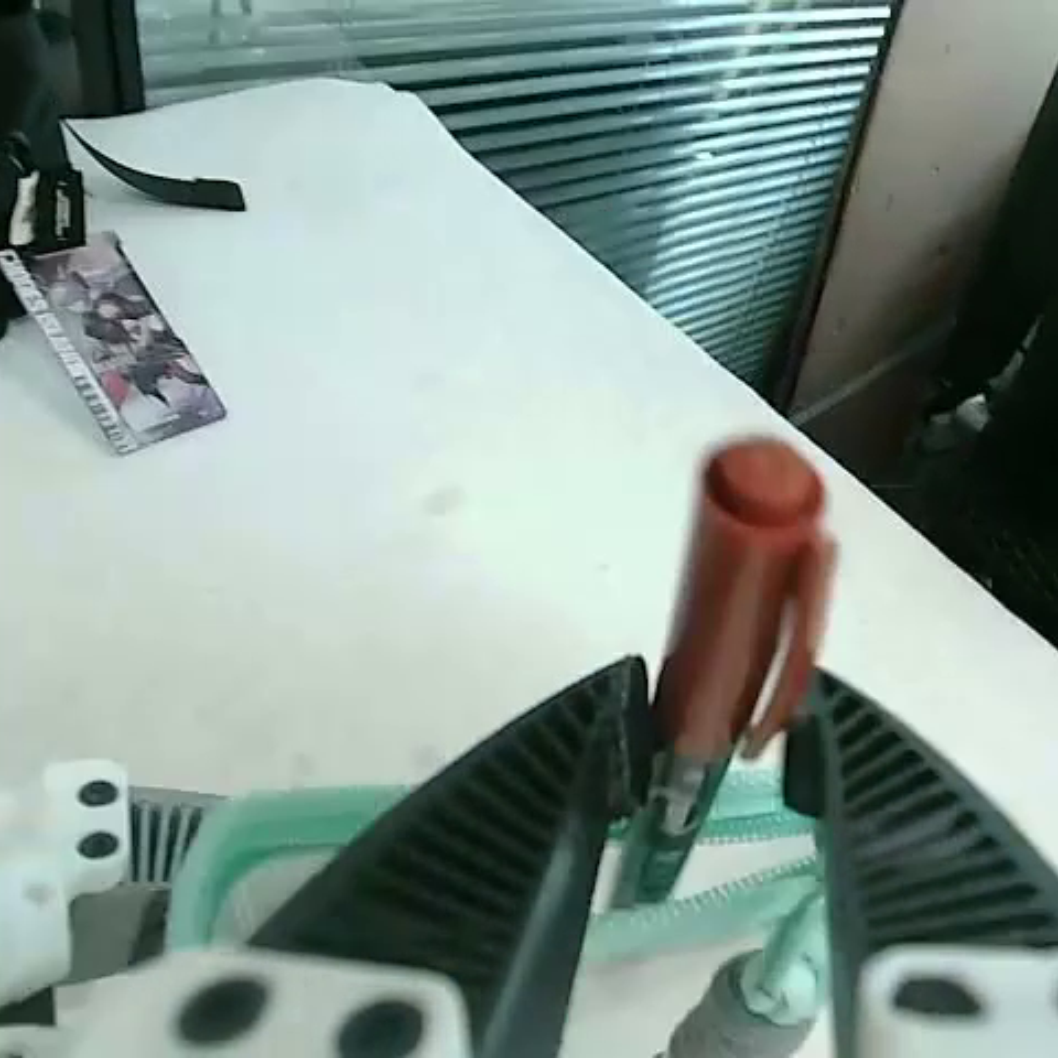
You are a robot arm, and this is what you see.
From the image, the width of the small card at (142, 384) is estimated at 1.7 inches.
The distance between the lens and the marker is 4.2 inches.
